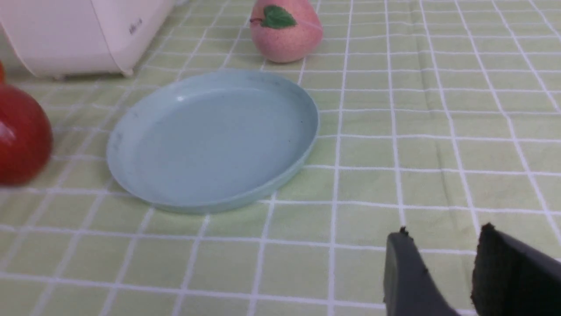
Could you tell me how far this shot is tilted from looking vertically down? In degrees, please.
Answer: 49
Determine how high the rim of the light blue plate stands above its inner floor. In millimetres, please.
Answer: 15
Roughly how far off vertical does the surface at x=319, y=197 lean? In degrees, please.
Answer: 90
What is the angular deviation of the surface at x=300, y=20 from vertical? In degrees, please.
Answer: 33
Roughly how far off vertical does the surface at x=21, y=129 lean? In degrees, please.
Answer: 22
